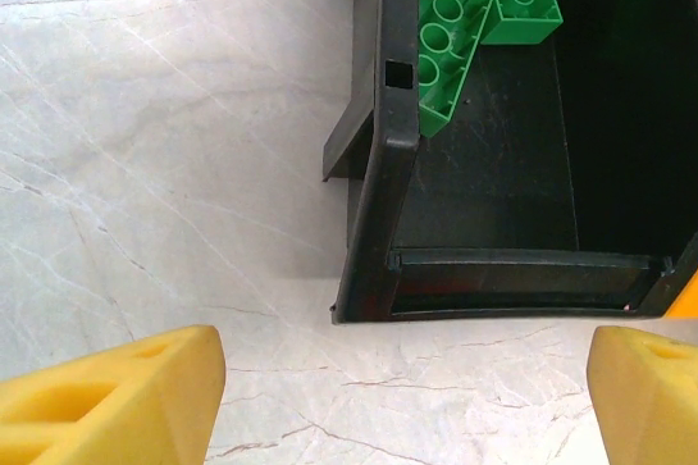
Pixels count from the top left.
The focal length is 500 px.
How far are the tips of the gripper jaws from the black bin near column 384, row 176, in mm?
41 mm.

